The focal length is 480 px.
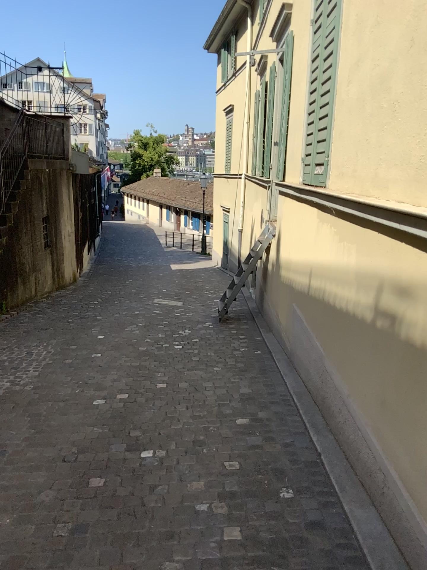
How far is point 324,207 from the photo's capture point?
3506 mm

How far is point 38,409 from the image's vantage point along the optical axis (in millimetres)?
3711

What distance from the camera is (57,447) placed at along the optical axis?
121 inches

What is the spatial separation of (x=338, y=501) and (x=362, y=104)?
2.15 m

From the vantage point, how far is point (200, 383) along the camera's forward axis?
4.25 meters

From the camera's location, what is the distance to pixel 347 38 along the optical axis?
10.1 feet

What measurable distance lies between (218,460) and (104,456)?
70 centimetres

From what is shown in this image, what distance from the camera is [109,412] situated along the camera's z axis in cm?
362

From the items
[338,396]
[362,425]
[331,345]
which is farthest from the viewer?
[331,345]

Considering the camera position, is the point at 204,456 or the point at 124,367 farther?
the point at 124,367

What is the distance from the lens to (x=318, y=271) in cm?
369

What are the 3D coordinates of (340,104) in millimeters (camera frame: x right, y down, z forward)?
(856, -1213, 3238)

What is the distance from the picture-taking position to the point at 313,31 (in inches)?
150

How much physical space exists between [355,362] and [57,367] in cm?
316

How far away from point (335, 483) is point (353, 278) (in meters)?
1.14

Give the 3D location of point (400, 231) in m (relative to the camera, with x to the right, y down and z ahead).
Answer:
(0.84, -0.23, 2.14)

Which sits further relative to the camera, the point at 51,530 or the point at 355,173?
the point at 355,173

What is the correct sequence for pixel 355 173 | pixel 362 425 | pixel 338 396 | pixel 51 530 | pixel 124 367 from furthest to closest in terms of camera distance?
pixel 124 367 → pixel 338 396 → pixel 355 173 → pixel 362 425 → pixel 51 530

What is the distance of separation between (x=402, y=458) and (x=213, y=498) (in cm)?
99

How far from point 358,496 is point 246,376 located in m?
2.12

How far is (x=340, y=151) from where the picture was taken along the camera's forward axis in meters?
3.16

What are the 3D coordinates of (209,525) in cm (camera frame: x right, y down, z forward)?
(-3, 114, 225)
